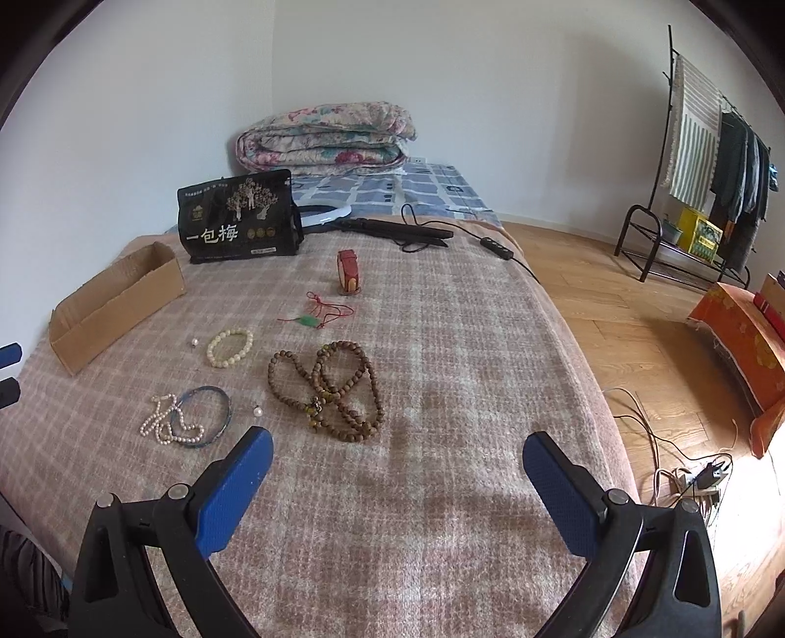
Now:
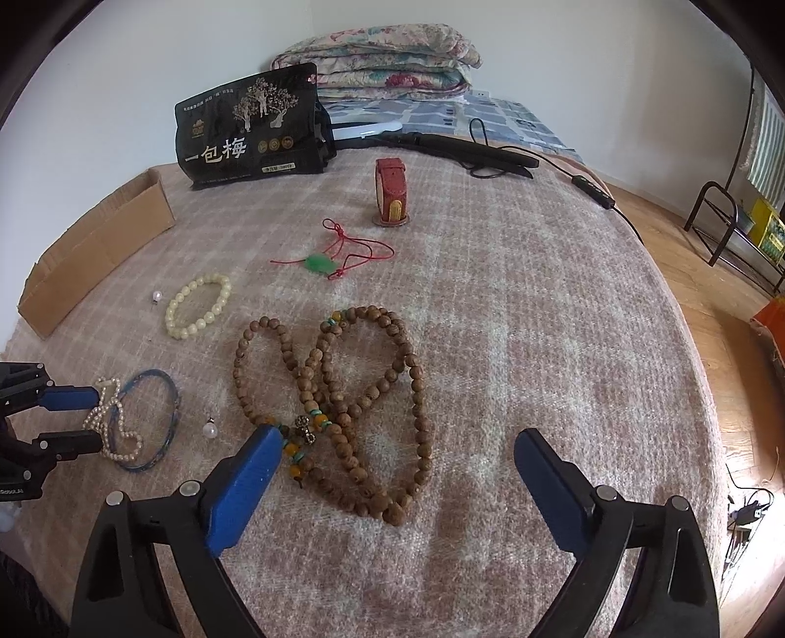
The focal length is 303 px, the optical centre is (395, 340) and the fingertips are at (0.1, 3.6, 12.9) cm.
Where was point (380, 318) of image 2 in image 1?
[350, 346]
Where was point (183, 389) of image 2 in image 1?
[232, 395]
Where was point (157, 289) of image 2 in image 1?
[192, 338]
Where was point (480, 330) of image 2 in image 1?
[405, 348]
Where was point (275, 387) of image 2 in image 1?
[294, 386]
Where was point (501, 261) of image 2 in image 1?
[418, 310]
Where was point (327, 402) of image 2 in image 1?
[326, 390]
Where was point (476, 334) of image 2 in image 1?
[403, 351]
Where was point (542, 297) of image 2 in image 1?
[444, 327]
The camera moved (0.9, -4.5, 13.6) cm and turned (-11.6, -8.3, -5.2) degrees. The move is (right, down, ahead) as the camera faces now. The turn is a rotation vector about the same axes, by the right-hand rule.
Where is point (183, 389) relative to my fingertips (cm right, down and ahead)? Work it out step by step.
Same point in image 1: (232, 395)
Lens distortion: too large to triangulate
Depth ≈ 15.0 cm
Right of the camera ≈ -12.9 cm
Down from the camera ≈ 3.0 cm
Offset = (right, down, depth) − fingertips = (-12.9, 3.0, 15.0) − (0.1, 3.6, 12.9) = (-13.0, -0.6, 2.1) cm
If I closed now, would that point be between the fingertips? no
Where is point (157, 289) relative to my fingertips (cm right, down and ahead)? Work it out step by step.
Same point in image 1: (192, 338)
Lens distortion: too large to triangulate
Depth ≈ 20.7 cm
Right of the camera ≈ -21.4 cm
Down from the camera ≈ -4.6 cm
Offset = (right, down, depth) − fingertips = (-21.4, -4.6, 20.7) − (0.1, 3.6, 12.9) = (-21.5, -8.2, 7.8) cm
If I closed now, would that point be between the fingertips? no
